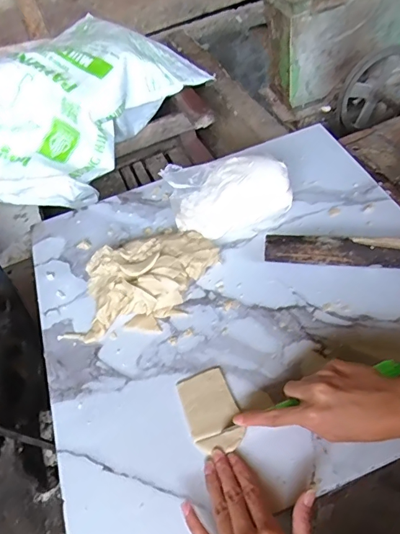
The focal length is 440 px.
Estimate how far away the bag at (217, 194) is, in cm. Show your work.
Opposite edges: (169, 199), (292, 199)
True size ≈ 16.4 cm
Apparent size = 292 − 169 = 123 px
Depth = focal length × true size ÷ apparent size = 440 × 16.4 ÷ 123 = 58.7 cm
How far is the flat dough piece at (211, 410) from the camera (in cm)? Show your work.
Opposite edges: (202, 371), (229, 452)
True size ≈ 8.8 cm
Apparent size = √((229 − 202)² + (452 − 371)²) = 85 px
Depth = focal length × true size ÷ apparent size = 440 × 8.8 ÷ 85 = 45.6 cm
